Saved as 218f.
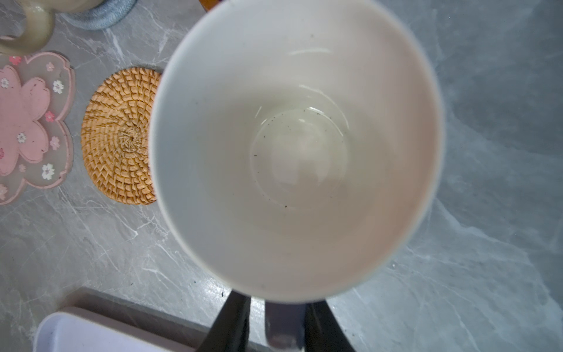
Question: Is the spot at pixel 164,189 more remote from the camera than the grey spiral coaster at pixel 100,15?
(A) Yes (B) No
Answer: (B) No

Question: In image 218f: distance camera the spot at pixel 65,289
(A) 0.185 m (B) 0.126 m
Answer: (A) 0.185 m

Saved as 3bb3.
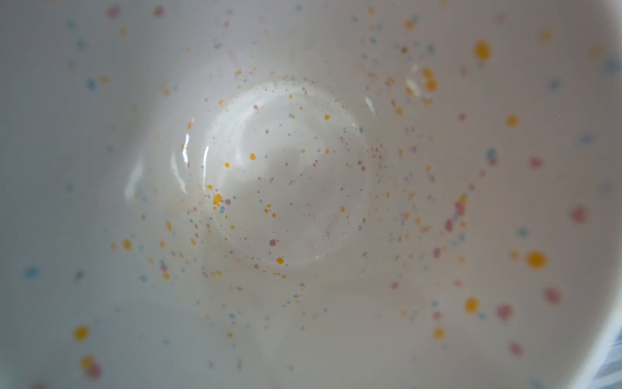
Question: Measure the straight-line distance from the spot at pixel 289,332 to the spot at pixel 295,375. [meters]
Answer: 0.016 m

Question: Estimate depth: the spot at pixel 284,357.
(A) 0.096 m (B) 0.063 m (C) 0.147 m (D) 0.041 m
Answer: (B) 0.063 m

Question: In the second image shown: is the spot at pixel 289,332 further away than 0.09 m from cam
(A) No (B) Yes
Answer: (A) No

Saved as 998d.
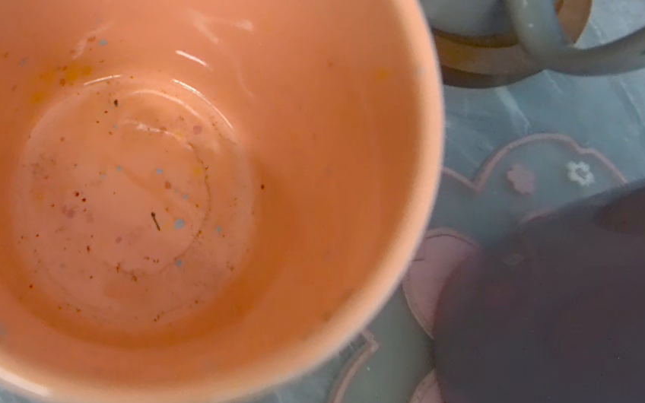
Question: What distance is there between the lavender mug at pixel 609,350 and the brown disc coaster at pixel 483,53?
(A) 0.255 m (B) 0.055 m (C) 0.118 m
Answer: (C) 0.118 m

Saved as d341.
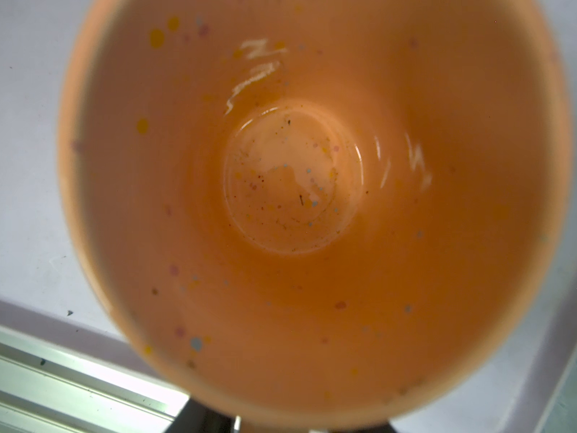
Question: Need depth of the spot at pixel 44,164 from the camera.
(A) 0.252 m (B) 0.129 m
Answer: (B) 0.129 m

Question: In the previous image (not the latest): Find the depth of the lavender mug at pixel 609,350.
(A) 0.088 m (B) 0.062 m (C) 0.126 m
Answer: (C) 0.126 m

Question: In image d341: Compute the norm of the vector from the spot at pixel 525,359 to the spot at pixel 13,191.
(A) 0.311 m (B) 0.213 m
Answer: (A) 0.311 m

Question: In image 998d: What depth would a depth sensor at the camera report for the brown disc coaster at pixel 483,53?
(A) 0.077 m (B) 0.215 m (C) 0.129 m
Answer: (B) 0.215 m

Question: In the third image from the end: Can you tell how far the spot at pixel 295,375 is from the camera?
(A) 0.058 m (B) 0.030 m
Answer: (A) 0.058 m

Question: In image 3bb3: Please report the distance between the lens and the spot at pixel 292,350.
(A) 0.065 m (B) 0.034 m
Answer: (A) 0.065 m

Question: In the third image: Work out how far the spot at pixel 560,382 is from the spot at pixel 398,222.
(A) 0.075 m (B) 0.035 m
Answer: (A) 0.075 m

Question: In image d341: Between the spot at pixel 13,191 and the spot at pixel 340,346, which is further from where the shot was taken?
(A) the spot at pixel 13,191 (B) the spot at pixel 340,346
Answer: (A) the spot at pixel 13,191

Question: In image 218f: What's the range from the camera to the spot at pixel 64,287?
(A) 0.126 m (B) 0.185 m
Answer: (B) 0.185 m

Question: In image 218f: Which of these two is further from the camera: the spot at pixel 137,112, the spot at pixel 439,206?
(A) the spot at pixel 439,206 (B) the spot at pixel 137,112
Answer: (B) the spot at pixel 137,112

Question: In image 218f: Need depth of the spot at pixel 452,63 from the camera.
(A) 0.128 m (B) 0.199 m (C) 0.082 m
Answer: (A) 0.128 m

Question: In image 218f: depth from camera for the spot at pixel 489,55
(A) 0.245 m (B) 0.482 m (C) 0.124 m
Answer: (C) 0.124 m

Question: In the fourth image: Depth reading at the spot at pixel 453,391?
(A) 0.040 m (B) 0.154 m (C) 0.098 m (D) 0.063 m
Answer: (B) 0.154 m

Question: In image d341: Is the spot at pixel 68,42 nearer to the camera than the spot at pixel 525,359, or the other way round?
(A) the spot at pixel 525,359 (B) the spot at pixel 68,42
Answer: (B) the spot at pixel 68,42

